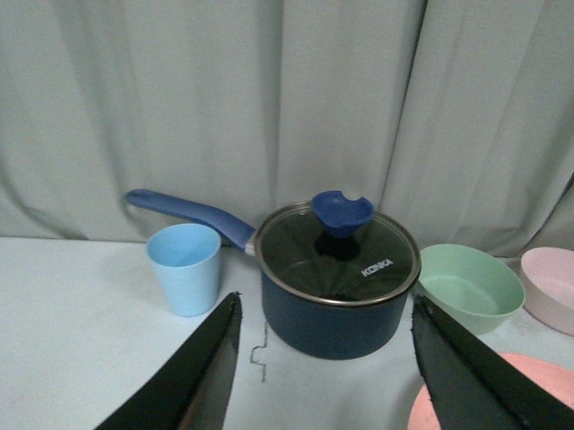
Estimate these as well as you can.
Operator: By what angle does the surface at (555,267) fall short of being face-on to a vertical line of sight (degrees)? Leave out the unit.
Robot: 66
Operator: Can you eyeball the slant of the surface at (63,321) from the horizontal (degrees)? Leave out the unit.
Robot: 0
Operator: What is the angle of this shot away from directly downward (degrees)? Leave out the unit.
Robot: 57
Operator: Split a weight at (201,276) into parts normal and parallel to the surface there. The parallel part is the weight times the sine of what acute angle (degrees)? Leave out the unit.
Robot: 82
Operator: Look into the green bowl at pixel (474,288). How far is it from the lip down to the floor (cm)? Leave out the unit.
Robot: 4.4
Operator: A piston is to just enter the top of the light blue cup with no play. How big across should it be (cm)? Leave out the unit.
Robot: 7.0
